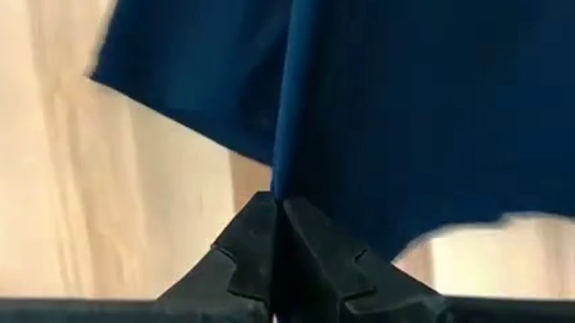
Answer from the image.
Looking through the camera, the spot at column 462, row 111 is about 0.194 m away.
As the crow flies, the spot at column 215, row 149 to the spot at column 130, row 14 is 0.073 m.
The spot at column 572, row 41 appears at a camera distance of 0.190 m.
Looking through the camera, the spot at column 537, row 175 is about 0.199 m away.
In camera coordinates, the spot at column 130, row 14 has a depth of 0.191 m.
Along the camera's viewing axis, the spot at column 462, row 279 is 0.212 m out.
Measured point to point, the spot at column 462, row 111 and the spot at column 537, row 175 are 0.043 m apart.
